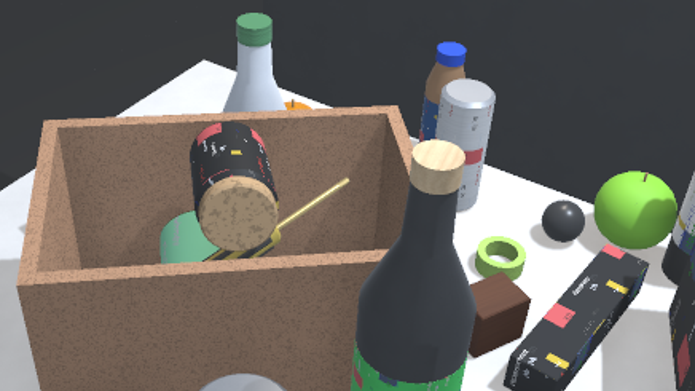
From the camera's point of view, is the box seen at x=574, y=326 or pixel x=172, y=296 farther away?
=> the box seen at x=574, y=326
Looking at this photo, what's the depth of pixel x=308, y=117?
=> 78.6 centimeters
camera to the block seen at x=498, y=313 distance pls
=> 78.2 centimeters
